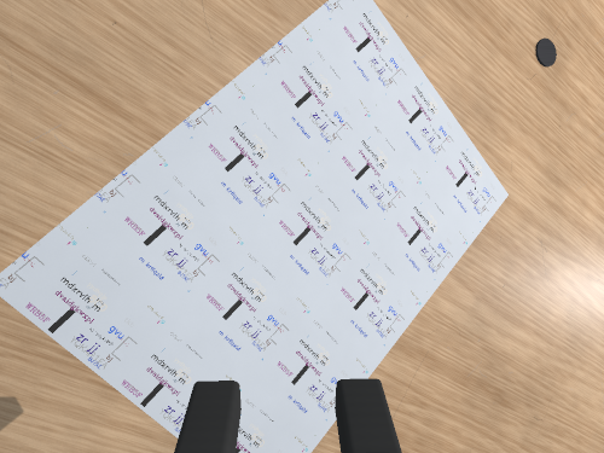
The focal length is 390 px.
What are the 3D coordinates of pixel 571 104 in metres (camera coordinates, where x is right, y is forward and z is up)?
(0.250, 0.359, 0.113)

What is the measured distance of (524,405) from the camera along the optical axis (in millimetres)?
332

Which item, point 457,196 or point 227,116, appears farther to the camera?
point 457,196

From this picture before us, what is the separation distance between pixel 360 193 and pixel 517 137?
0.16 m

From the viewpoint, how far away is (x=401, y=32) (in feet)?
0.94

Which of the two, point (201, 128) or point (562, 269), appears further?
point (562, 269)

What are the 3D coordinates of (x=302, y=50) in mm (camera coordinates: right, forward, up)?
(0, 257, 118)

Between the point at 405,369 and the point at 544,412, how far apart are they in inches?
6.23

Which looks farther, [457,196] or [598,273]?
[598,273]

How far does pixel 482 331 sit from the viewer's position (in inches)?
12.40

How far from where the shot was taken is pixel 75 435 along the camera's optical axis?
0.21m

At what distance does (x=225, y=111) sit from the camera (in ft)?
0.78

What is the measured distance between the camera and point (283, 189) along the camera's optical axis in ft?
0.82

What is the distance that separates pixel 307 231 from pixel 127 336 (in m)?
0.12

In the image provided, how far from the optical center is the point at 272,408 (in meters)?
0.25

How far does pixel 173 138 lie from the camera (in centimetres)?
22.6

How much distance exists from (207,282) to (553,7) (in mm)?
387
